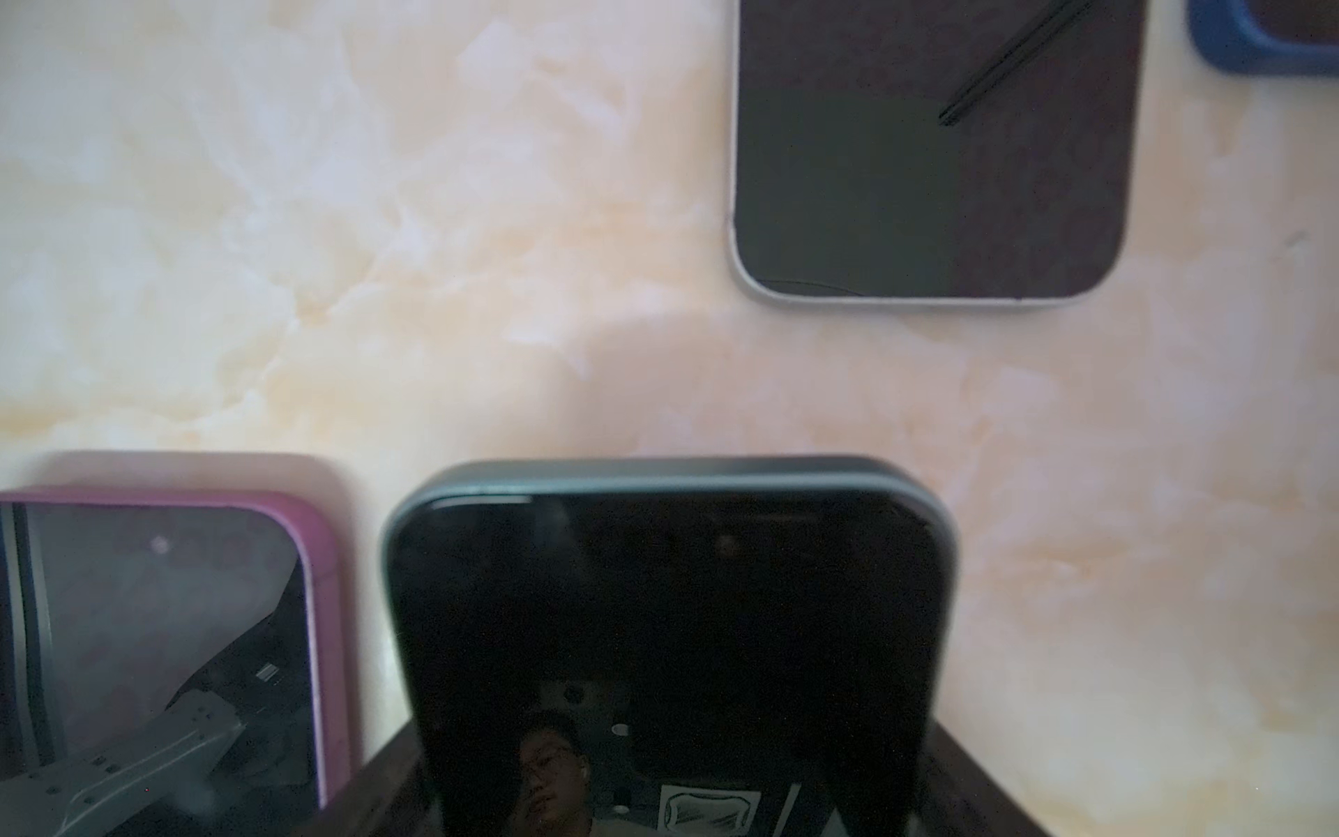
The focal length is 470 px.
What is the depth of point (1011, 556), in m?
0.09
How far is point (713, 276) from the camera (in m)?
0.09
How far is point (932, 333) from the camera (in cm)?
8.7
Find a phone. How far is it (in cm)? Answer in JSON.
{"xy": [932, 129], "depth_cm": 7.6}
